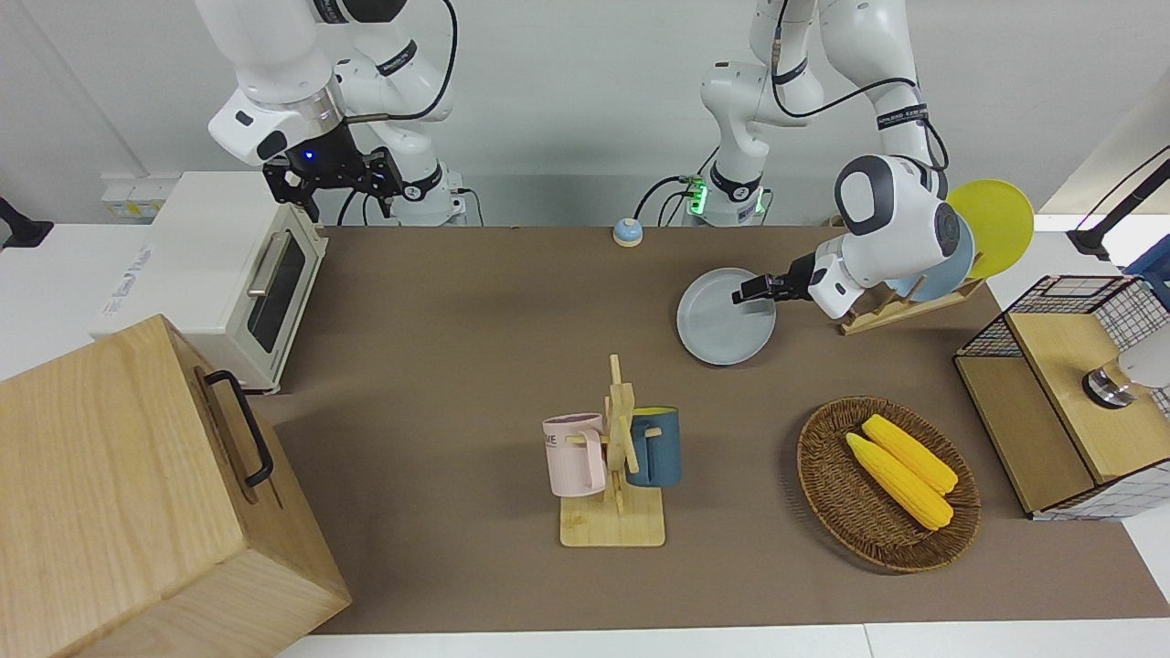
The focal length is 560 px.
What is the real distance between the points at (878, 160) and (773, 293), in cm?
26.0
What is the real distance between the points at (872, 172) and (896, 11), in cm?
21.6
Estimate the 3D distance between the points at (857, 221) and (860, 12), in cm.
28.0
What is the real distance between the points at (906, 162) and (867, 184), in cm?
8.1
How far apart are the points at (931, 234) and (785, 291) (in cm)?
24.7
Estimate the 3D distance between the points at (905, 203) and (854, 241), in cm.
8.4
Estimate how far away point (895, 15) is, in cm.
75.5
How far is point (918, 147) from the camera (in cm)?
83.4
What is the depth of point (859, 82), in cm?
83.2
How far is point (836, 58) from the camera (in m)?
0.809
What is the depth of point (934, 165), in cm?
82.7
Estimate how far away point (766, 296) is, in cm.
94.8
